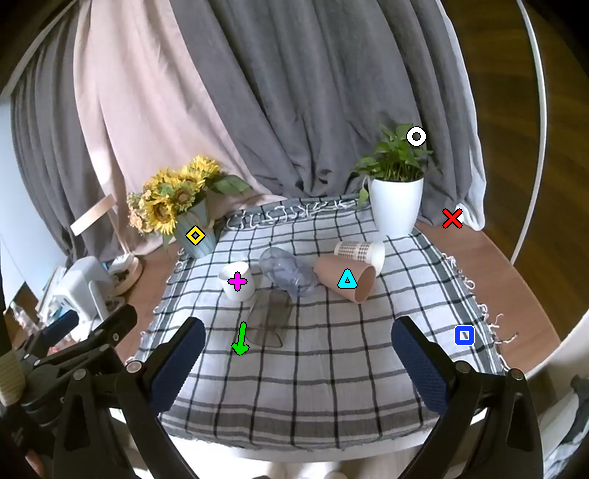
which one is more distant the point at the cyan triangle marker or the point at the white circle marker point at the white circle marker
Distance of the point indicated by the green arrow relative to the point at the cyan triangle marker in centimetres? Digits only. 23.2
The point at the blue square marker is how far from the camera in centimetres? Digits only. 29.1
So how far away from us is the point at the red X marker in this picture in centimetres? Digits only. 53.9
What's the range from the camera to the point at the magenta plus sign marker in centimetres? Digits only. 42.9
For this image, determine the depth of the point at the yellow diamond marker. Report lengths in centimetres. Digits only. 58.1
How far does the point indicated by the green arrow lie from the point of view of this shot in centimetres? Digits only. 36.7
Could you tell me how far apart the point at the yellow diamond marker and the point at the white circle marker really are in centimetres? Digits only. 64.2
